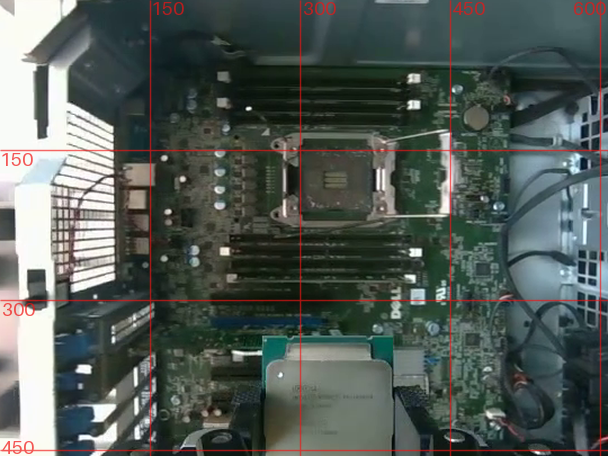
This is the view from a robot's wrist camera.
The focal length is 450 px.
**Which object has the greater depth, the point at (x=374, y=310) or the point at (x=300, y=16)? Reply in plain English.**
The point at (x=374, y=310), it's more distant.

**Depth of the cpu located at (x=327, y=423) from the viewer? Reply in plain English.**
Its depth is about 14.4 cm.

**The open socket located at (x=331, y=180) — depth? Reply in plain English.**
It's about 36.2 cm away.

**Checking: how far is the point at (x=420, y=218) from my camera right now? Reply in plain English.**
Depth: 36.6 cm.

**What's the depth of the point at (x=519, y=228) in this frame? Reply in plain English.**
Approximately 37.9 cm.

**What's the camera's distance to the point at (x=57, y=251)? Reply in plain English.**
Approximately 22.2 cm.

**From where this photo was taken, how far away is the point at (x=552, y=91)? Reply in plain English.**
About 38.2 cm from the camera.

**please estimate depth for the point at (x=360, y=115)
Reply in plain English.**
36.3 cm from the camera.

